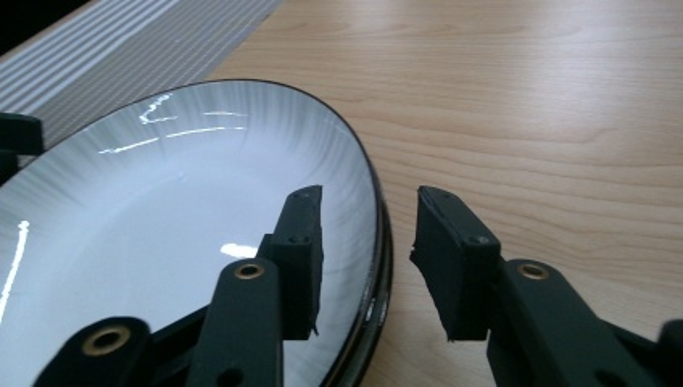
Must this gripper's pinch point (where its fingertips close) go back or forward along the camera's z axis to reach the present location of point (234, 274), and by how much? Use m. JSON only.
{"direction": "back", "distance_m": 0.044}

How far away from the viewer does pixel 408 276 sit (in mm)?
148

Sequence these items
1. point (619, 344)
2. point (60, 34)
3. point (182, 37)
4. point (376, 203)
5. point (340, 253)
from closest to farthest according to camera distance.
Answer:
1. point (619, 344)
2. point (376, 203)
3. point (340, 253)
4. point (182, 37)
5. point (60, 34)

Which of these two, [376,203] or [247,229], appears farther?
[247,229]

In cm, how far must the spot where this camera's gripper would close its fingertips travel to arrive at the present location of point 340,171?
3.5

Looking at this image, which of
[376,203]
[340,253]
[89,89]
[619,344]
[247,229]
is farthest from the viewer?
[89,89]

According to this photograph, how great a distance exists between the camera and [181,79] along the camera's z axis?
0.290m

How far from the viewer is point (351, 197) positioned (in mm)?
136

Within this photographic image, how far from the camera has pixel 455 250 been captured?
74 mm

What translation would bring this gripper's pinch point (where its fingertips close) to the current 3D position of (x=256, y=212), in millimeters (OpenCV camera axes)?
(-48, 2, 50)

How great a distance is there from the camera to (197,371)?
47mm

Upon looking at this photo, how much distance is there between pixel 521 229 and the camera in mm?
151

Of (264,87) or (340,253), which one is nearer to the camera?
(340,253)

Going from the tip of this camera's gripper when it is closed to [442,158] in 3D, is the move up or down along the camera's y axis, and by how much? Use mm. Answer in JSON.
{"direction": "up", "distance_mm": 25}

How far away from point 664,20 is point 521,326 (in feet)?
0.877

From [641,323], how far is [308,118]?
5.79 inches

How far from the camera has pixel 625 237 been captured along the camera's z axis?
14.0 cm

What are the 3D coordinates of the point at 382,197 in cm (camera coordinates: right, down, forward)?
(1.2, 0.1, 10.3)

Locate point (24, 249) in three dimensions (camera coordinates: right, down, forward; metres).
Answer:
(-0.144, 0.026, 0.159)

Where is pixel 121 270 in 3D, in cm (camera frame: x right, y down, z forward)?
(-10.1, 3.5, 16.0)

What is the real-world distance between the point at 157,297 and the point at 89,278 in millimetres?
38

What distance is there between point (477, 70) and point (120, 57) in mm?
334

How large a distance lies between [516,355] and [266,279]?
48mm

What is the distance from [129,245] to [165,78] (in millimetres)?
188

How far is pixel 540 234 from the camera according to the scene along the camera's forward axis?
0.148 metres

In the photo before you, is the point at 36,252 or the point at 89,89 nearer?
the point at 36,252

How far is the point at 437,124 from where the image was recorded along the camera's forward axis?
0.656 feet
